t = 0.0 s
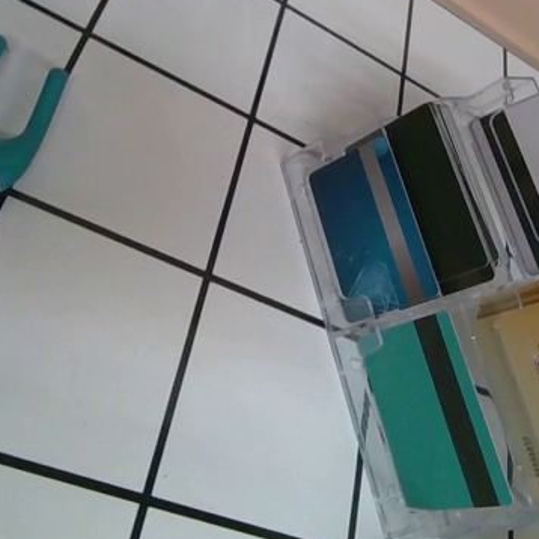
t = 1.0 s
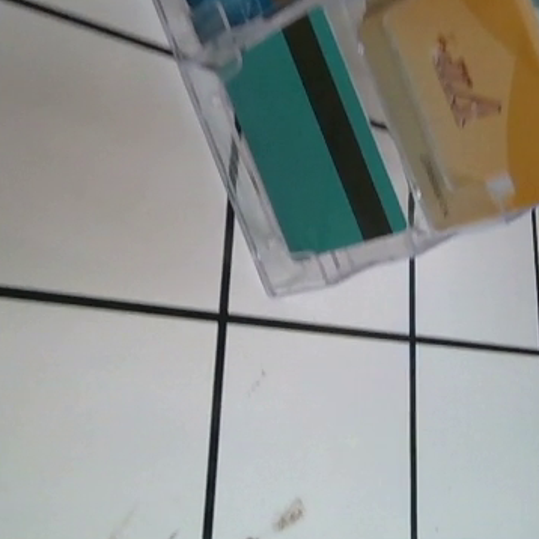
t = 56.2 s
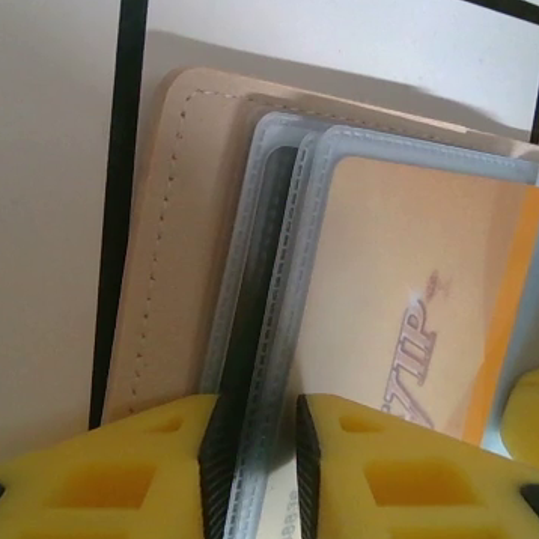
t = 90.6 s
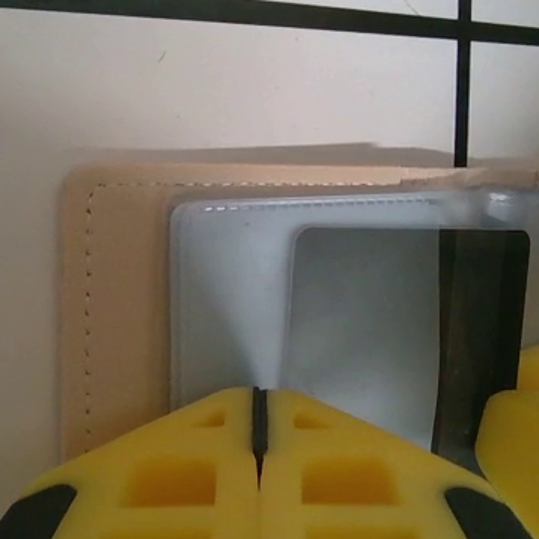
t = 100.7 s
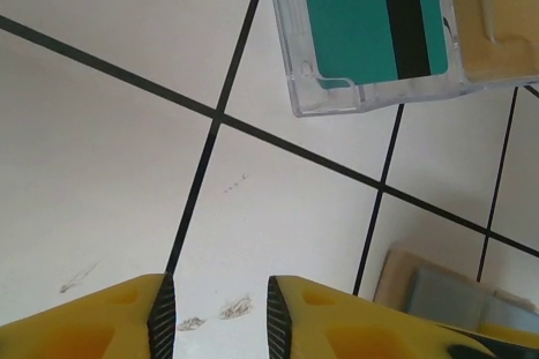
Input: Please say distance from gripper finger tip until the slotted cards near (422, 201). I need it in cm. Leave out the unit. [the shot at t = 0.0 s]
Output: 21.7
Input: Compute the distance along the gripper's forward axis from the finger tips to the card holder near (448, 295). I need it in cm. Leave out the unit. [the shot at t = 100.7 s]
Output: 10.9
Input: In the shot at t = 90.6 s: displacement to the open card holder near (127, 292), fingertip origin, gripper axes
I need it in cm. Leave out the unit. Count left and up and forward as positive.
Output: 2.0, 2.1, 0.4
